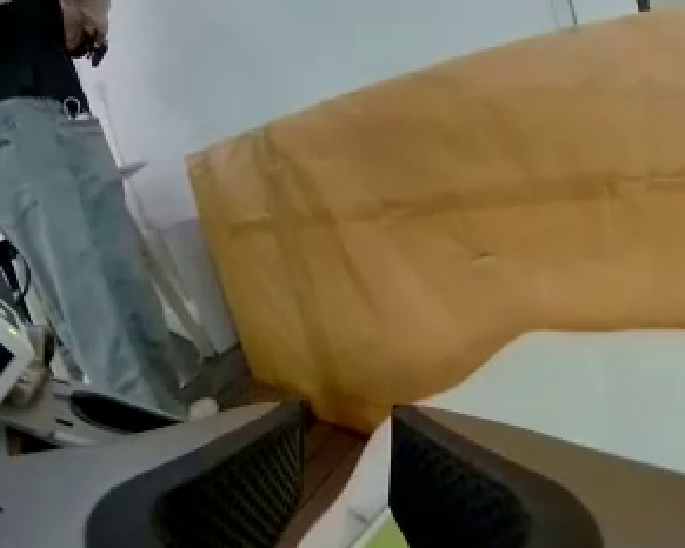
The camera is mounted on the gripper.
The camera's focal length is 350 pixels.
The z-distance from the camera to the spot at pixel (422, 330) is 76 centimetres.
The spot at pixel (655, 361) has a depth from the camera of 42 centimetres.
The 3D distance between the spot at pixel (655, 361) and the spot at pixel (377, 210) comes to 55 centimetres.
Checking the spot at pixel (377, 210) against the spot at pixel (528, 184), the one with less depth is the spot at pixel (528, 184).
